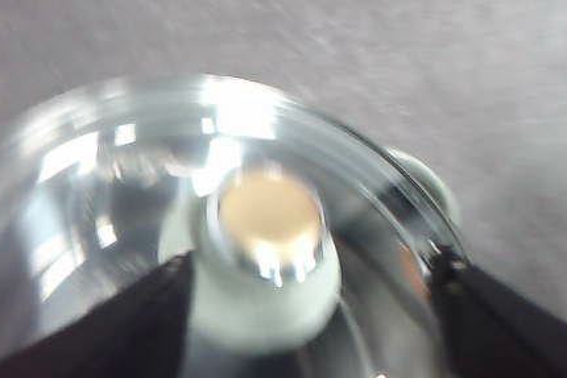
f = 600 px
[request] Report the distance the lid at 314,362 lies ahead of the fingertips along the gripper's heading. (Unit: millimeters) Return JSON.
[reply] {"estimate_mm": 146}
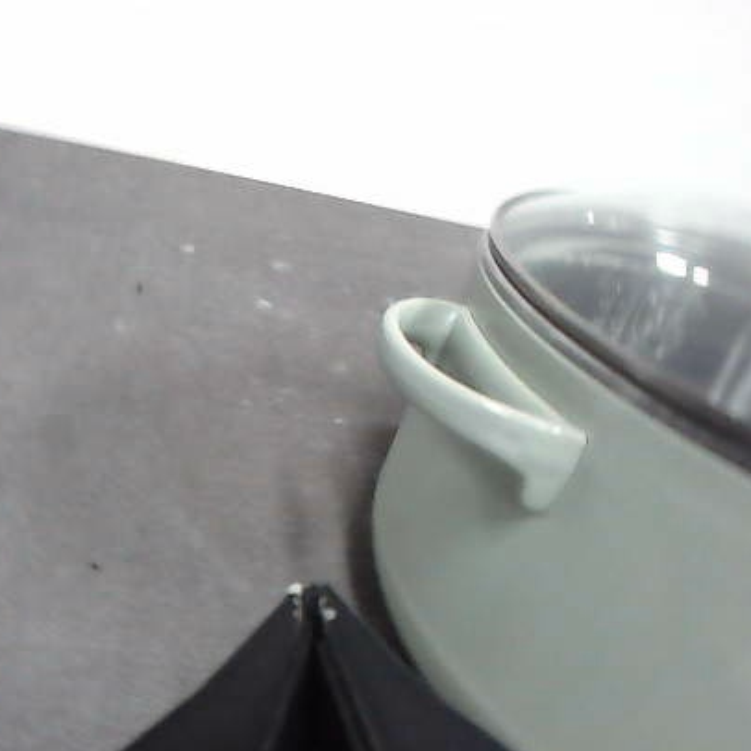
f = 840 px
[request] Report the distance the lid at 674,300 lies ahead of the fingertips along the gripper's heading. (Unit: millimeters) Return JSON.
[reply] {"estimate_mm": 236}
